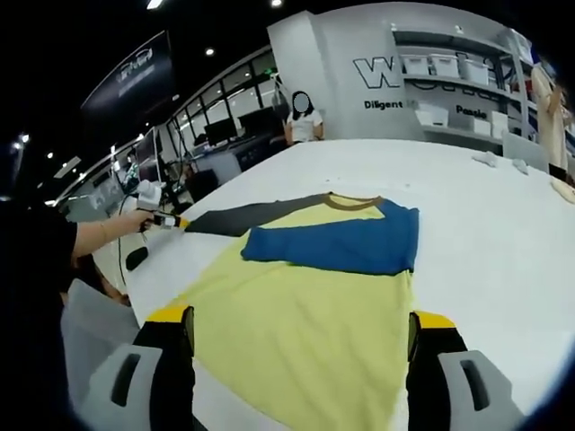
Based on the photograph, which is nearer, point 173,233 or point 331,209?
point 331,209

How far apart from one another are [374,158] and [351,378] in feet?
2.245

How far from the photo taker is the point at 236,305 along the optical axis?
25.1 centimetres

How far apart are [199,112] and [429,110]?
527.4cm

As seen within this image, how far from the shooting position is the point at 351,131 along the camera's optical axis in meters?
2.373

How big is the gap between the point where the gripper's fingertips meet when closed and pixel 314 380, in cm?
10.6

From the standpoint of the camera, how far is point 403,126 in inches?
76.51

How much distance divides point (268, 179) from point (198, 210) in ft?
0.922

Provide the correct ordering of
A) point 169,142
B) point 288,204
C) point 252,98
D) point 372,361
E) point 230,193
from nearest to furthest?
point 372,361, point 288,204, point 230,193, point 252,98, point 169,142

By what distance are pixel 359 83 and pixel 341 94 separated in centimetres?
31.0

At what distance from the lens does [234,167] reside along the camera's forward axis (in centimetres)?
212.9

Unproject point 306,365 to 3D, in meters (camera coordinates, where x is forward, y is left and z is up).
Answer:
(0.164, -0.009, -0.150)

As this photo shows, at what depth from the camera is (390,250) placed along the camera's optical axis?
0.870 feet

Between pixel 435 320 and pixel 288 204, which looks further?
pixel 288 204

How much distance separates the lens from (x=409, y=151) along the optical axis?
65.3 centimetres

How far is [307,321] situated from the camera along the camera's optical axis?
21.1cm

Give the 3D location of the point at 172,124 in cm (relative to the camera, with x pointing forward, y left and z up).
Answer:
(458.5, 411.0, 332.8)

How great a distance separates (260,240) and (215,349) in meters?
0.218

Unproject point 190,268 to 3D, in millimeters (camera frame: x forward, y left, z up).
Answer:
(348, 226, -90)

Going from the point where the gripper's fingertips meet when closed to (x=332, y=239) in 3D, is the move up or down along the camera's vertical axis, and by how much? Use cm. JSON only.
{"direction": "up", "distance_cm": 3.2}

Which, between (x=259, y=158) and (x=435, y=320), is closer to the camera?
(x=435, y=320)

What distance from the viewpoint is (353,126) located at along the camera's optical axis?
2.315 meters

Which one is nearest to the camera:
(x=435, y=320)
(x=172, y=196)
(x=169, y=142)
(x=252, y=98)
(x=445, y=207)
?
(x=435, y=320)

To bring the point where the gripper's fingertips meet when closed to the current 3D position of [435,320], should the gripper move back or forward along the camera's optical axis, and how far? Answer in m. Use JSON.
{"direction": "back", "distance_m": 0.054}

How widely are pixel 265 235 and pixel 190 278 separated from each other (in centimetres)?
17.8

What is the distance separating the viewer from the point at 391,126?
203.9 centimetres

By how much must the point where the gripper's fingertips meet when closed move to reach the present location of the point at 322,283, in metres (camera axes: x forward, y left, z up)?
(0.127, -0.023, -0.025)
